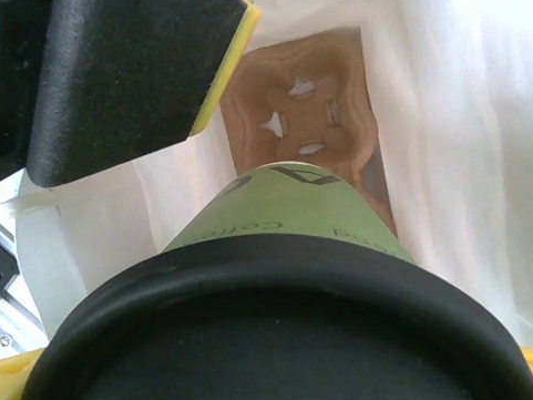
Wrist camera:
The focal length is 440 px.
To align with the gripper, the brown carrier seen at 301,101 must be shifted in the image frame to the left.
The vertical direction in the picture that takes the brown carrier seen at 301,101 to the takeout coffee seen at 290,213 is down.
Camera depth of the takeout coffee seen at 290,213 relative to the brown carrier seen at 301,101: closer.
